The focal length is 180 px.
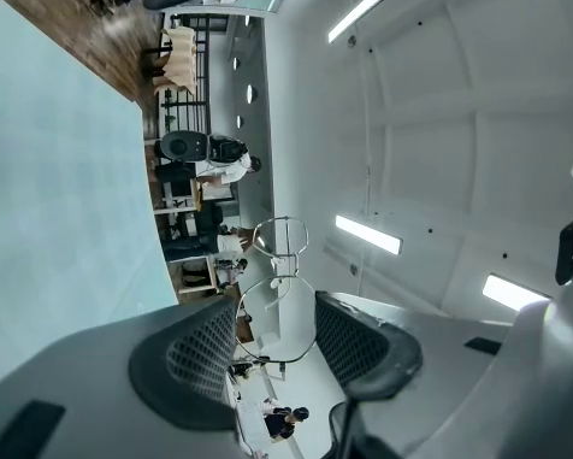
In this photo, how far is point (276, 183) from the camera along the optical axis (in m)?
3.48

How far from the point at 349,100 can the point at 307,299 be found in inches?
187.38

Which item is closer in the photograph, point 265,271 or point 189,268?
point 189,268

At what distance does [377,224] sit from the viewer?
3143mm

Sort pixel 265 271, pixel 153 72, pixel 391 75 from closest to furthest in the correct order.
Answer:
pixel 153 72 < pixel 391 75 < pixel 265 271

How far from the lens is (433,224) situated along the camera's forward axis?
222.5 cm

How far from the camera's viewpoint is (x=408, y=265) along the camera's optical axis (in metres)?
2.63

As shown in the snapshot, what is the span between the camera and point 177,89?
2129 mm

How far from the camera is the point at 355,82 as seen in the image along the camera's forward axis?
2.78 m

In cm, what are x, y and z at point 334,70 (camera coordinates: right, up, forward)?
(110.5, 339.7, 303.6)

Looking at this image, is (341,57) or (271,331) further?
(271,331)

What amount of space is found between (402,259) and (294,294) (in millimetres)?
2683

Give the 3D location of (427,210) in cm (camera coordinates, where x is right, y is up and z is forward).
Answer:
(204.2, 22.9, 228.1)

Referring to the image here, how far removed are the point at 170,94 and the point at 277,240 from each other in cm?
365.3

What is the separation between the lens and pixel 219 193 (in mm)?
2180

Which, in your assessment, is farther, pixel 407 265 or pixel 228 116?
pixel 228 116

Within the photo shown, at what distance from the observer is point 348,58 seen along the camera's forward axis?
2640 mm

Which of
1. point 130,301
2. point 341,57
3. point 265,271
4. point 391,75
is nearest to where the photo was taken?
point 130,301

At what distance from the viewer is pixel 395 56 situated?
194.0cm

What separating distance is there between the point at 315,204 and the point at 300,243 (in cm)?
95.5

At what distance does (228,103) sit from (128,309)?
6.25m

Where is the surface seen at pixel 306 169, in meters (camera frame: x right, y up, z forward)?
(0.428, 1.253, 3.660)

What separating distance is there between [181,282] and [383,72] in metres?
5.28
